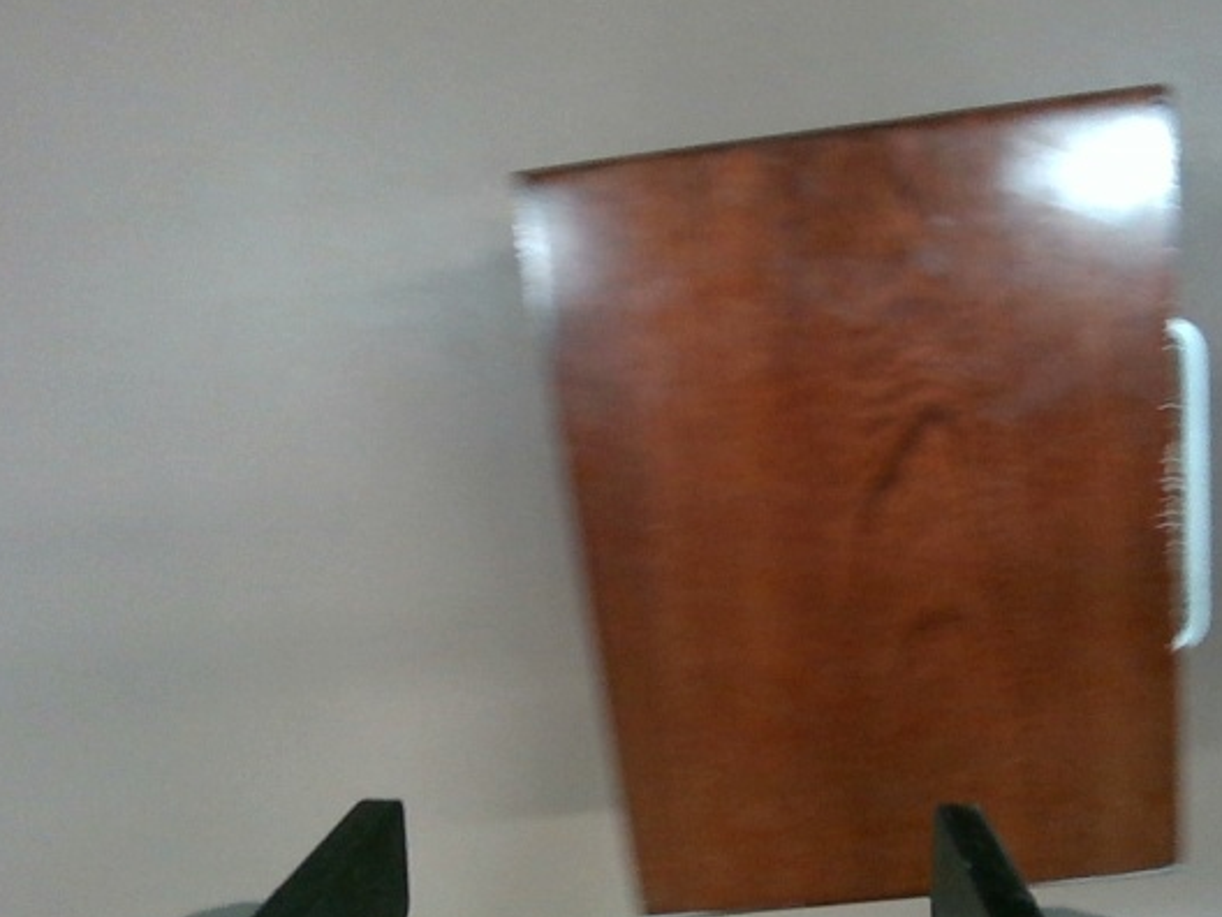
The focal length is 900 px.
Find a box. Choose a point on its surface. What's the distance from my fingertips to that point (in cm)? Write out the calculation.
Where the fingertips would meet: pixel (668, 849), depth ~ 16.4 cm
Box: pixel (869, 501), depth ~ 38.1 cm
Forward = object depth - fingertip depth = 38.1 - 16.4 = 21.7 cm
Right of the fingertips ~ 7.2 cm
Down from the fingertips ~ -6.6 cm
Total distance = sqrt(forward**2 + right**2 + down**2) = sqrt(21.7**2 + 7.2**2 + (-6.6)**2) = 23.8 cm
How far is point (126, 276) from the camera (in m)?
0.587
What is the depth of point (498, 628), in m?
0.629
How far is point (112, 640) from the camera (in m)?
0.643
